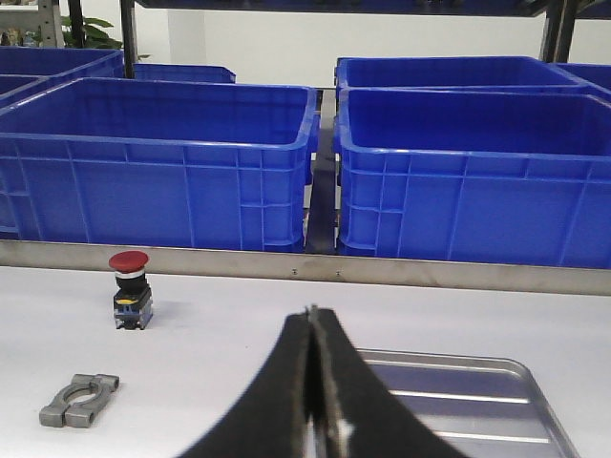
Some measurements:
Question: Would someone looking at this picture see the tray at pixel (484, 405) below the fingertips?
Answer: yes

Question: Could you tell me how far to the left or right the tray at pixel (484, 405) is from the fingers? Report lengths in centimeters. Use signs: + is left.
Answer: -14.9

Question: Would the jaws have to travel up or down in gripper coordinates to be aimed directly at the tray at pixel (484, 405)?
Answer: down

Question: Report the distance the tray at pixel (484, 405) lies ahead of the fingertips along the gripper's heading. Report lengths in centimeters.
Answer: 22.2

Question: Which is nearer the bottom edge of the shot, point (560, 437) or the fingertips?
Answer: point (560, 437)

